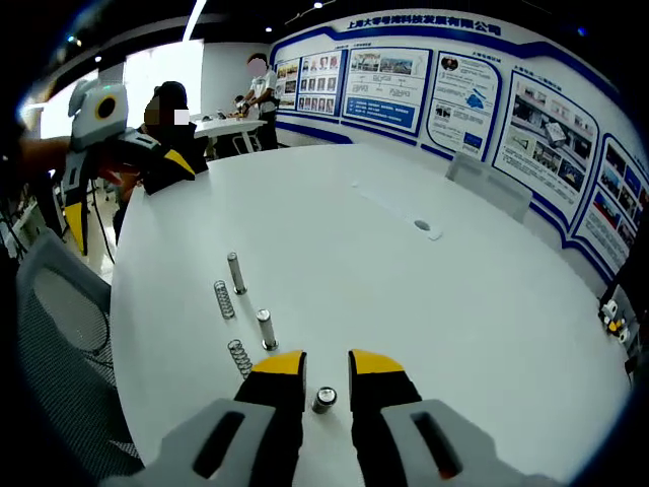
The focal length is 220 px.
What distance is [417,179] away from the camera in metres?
0.74

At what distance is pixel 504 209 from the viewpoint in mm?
692

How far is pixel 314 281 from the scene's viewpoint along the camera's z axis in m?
0.29

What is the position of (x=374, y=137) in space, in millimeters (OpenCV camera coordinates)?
(574, -1410, 2345)

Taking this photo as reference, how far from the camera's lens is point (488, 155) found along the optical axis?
141.1 centimetres

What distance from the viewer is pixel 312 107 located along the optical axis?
114.53 inches

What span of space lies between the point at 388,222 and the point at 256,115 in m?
2.61

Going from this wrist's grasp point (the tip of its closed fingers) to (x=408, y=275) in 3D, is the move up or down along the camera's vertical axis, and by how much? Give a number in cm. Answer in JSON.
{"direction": "up", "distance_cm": 2.4}

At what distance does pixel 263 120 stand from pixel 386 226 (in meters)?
2.45

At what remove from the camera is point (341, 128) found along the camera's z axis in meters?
2.69

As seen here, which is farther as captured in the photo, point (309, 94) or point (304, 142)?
point (304, 142)

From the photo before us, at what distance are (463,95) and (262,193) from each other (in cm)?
211.3

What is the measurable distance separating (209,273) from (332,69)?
10.976ft

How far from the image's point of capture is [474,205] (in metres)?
0.65

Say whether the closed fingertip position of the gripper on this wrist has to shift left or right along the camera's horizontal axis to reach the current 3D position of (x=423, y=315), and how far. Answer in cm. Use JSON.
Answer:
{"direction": "right", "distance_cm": 12.3}

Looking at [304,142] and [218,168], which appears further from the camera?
[304,142]

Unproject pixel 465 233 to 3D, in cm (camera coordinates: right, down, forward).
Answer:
(34.4, -4.3, 45.6)

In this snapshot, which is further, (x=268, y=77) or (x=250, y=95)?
(x=250, y=95)

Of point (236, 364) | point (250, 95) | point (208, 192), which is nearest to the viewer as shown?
point (236, 364)

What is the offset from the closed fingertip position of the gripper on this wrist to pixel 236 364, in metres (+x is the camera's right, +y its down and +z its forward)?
(-0.096, 0.052, 0.054)

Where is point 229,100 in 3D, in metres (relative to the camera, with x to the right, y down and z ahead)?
(-2.039, -3.107, 3.269)

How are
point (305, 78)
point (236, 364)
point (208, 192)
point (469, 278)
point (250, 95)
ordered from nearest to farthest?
1. point (236, 364)
2. point (469, 278)
3. point (208, 192)
4. point (250, 95)
5. point (305, 78)

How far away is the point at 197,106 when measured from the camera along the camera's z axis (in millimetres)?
2891

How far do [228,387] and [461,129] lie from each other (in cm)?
231.0

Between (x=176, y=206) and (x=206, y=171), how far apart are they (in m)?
0.24

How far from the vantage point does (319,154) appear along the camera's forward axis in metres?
0.82

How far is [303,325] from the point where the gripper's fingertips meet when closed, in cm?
11.4
